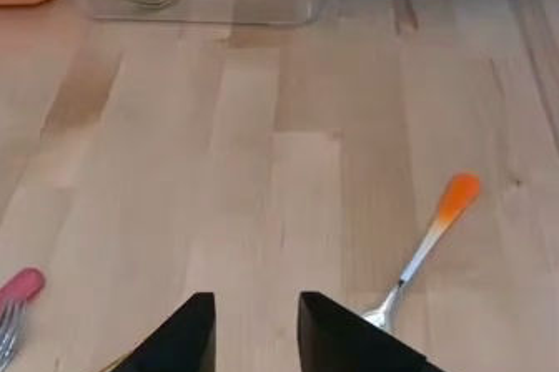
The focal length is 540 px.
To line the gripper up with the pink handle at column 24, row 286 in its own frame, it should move 125 mm to the left and 102 mm down.
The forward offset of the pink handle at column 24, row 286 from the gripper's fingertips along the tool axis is 210 mm.
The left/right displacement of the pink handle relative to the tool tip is 125 mm to the left.
